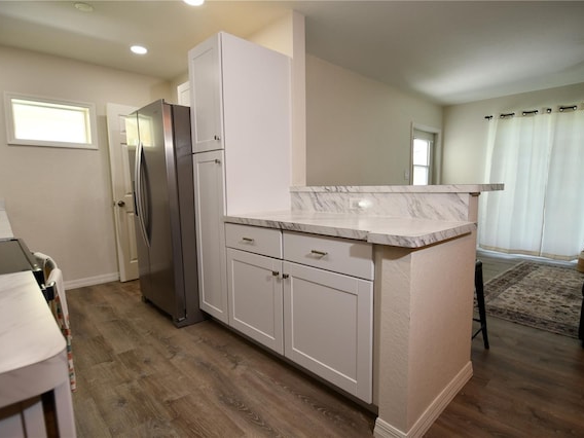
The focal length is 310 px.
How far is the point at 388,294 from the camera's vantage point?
1.28 m

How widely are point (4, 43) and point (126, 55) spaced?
3.34ft

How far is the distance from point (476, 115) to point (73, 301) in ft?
20.2

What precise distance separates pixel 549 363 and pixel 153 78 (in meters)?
4.71

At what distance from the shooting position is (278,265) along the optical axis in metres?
1.80

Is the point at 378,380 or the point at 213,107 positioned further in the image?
the point at 213,107

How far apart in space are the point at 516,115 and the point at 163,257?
5261 mm

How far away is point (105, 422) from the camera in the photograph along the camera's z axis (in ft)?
5.04

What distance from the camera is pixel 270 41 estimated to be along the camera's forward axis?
2661 mm

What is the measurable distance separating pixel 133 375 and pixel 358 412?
1.33 m

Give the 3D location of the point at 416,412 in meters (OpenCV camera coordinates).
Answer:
(0.55, 0.86, 1.35)

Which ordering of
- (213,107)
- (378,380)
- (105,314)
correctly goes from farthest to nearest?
(105,314), (213,107), (378,380)

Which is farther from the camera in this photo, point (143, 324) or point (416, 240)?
point (143, 324)

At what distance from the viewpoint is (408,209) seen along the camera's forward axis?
1814mm

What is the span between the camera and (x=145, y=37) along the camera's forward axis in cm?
286

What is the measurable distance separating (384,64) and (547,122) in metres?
2.76

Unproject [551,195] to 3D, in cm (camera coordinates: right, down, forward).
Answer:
(373, -33, 433)

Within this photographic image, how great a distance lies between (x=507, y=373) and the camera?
1.82 meters

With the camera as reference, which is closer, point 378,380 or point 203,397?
point 378,380

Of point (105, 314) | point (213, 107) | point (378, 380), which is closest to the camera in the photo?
point (378, 380)

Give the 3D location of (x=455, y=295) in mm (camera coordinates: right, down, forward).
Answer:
(848, 395, 1574)

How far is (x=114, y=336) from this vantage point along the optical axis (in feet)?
7.79

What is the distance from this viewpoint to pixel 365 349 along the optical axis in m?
1.40
